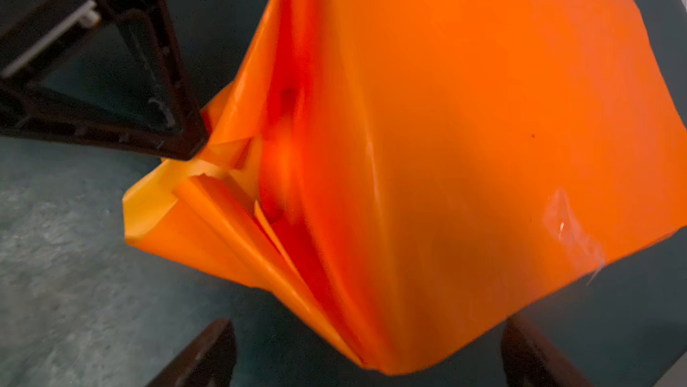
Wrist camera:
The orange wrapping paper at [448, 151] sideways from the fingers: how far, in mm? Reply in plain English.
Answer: Seen from the wrist camera, the orange wrapping paper at [448, 151] is offset from the fingertips by 36 millimetres right.
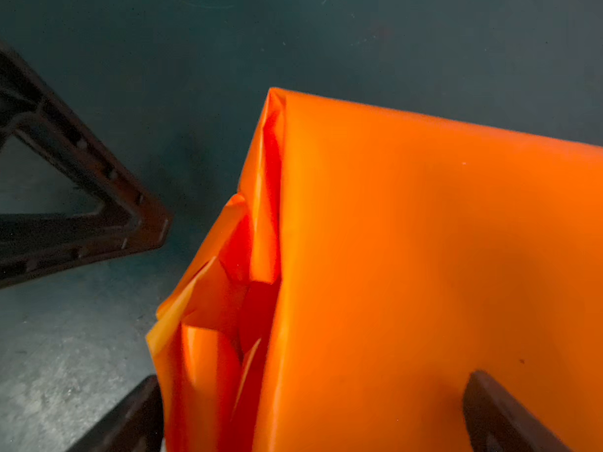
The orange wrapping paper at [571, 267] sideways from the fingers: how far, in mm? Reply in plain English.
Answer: Seen from the wrist camera, the orange wrapping paper at [571, 267] is offset from the fingertips by 102 millimetres right.
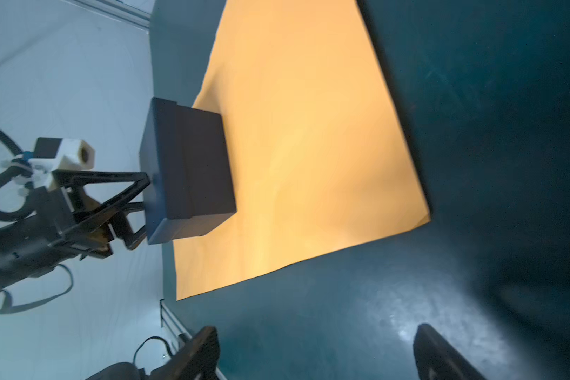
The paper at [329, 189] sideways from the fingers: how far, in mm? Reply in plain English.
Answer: Seen from the wrist camera, the paper at [329, 189] is offset from the fingertips by 14 millimetres right.
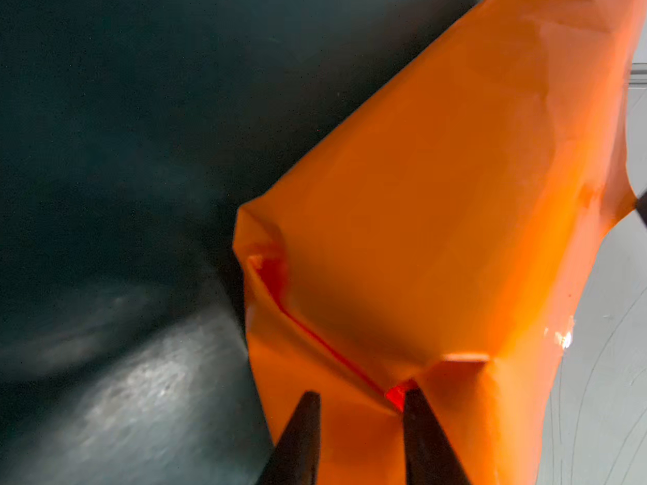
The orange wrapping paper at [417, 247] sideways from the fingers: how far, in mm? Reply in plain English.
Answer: Seen from the wrist camera, the orange wrapping paper at [417, 247] is offset from the fingertips by 13 millimetres right.
